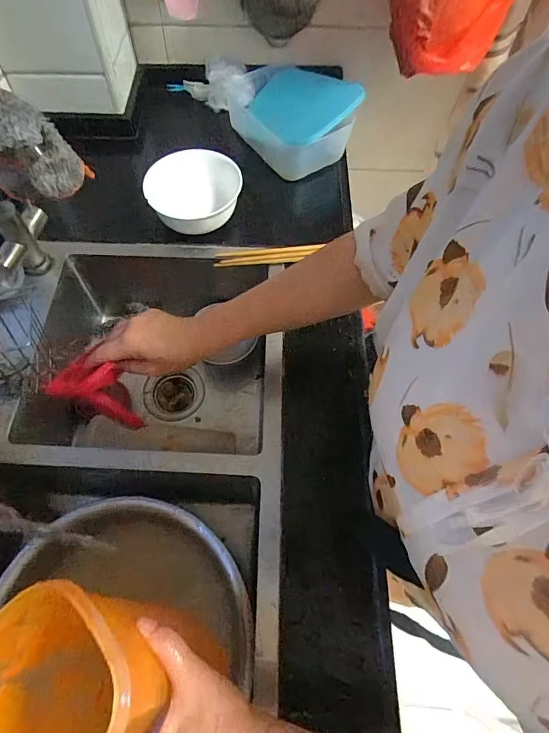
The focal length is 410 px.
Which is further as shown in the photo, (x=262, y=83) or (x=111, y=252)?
(x=262, y=83)

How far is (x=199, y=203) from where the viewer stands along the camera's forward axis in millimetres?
640

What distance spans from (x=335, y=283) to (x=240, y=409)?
34.6cm

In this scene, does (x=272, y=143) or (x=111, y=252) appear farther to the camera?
(x=272, y=143)

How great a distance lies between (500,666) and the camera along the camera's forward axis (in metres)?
0.257

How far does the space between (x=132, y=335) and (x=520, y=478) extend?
1.187 feet

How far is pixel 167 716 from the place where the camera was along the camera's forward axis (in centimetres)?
28.3

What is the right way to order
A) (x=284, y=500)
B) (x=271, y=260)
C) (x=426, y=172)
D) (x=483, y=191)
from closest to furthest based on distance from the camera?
(x=483, y=191) → (x=284, y=500) → (x=271, y=260) → (x=426, y=172)

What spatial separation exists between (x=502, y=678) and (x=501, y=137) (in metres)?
0.317

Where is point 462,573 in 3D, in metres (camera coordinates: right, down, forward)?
(0.116, 0.129, 0.272)

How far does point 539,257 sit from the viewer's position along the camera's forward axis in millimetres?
229

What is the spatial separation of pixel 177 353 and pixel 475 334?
0.294m

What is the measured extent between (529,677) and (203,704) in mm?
207

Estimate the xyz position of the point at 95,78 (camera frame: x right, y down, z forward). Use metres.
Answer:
(-0.314, -0.506, 0.678)

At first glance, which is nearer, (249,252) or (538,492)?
(538,492)

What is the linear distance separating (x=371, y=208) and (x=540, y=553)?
3.027ft

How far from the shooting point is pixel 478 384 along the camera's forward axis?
10.58 inches

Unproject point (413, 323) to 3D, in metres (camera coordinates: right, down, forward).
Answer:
(0.102, -0.033, 0.313)

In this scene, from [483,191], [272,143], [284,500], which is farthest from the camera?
[272,143]

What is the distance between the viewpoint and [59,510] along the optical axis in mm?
660

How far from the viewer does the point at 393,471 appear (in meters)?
0.326

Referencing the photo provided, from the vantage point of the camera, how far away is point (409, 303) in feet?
1.050

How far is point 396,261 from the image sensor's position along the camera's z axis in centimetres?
37.7
